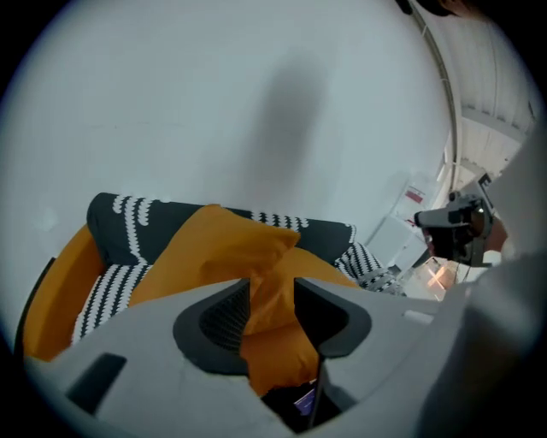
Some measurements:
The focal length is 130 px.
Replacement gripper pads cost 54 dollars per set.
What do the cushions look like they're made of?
Some kind of fabric
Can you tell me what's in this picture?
A wide-angle view past dark gripper fingers shows plain and patterned cushions in front of a pale wall, with some equipment off to the right.
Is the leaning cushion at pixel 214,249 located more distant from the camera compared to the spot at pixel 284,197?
No
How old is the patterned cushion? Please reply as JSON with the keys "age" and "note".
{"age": null, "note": "The photo can't show how old the cushion is."}
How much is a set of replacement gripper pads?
54 dollars
